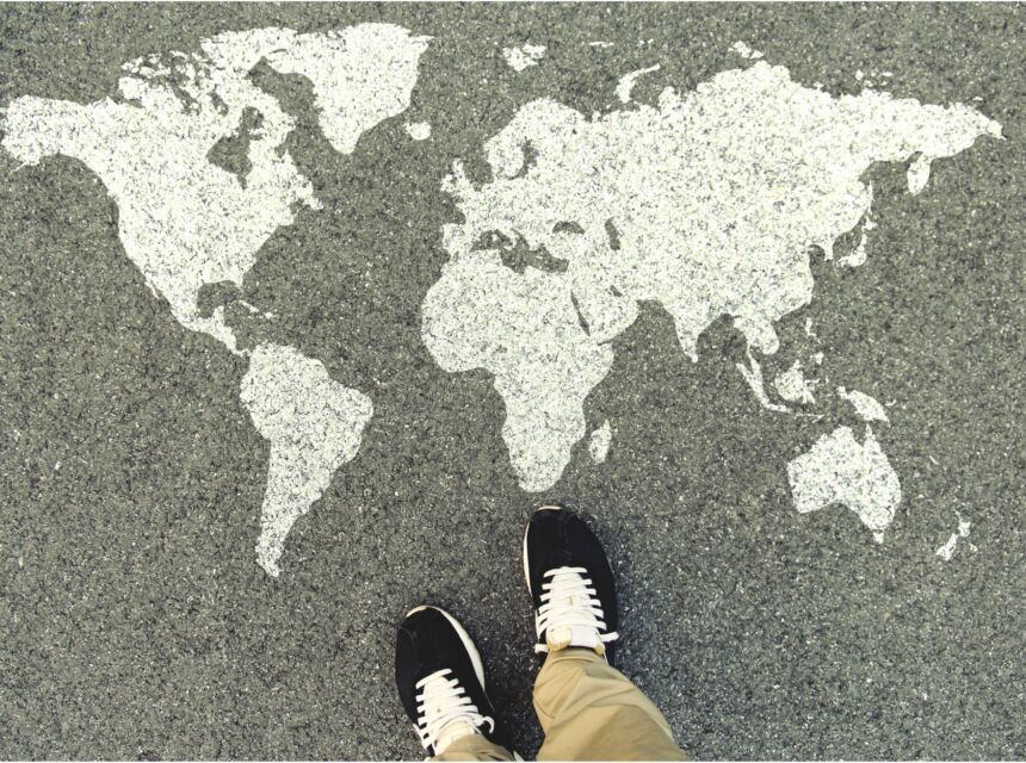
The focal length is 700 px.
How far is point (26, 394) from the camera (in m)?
0.94
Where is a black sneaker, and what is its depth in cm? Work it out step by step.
Position in the image: (569, 583)
Opposite edges: (548, 506), (609, 661)
Apparent span = √((609 − 548)² + (661 − 506)²) = 167 px
True span ≈ 21.5 cm
Distance from the camera = focal length × true span / apparent span = 700 × 21.5 / 167 = 90.1 cm
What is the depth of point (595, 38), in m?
0.90
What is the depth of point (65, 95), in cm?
92.6
